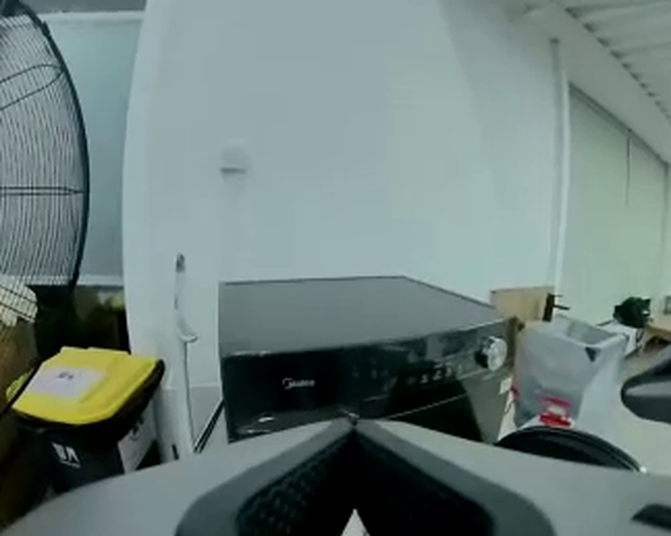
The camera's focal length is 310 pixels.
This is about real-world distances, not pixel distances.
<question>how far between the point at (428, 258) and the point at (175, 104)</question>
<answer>1211 mm</answer>
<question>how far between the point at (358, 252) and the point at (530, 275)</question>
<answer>1207 mm</answer>
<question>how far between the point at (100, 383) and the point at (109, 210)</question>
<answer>779 mm</answer>
